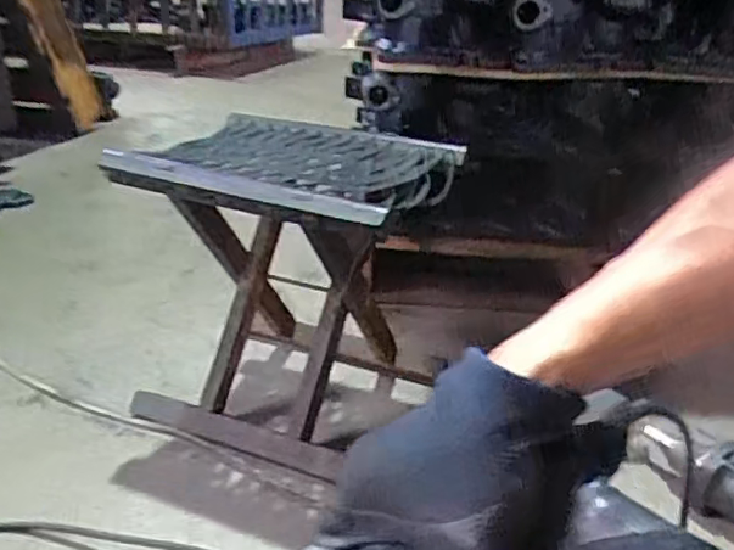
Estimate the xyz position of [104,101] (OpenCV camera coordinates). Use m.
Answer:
(-0.781, -0.516, 2.147)

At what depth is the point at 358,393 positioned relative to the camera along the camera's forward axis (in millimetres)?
885

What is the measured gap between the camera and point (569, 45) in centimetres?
93.2

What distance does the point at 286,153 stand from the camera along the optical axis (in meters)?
0.776

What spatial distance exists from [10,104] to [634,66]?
1.704 m

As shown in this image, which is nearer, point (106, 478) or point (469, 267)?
point (106, 478)

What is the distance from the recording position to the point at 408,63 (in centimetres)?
94.5

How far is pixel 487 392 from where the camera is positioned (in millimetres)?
311

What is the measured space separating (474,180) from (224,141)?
371 millimetres

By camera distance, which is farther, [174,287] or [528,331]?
[174,287]

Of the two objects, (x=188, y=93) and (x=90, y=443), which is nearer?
(x=90, y=443)

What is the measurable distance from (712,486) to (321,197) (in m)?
0.471

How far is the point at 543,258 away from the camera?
1.128 m

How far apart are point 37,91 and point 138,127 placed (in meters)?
0.274

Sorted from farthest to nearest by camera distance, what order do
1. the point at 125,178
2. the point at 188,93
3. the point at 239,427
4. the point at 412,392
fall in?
the point at 188,93 → the point at 412,392 → the point at 239,427 → the point at 125,178

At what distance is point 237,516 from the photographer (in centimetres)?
70.0

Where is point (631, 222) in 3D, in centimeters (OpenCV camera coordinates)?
(43.0, -8.6, 113.7)

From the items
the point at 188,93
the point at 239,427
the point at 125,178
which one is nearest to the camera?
the point at 125,178

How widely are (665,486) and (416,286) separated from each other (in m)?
0.474

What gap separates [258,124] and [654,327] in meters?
0.618

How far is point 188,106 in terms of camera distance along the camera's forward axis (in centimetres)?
235.9

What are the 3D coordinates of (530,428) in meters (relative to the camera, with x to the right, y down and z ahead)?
(0.072, 0.068, 0.309)

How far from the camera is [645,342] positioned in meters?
0.335
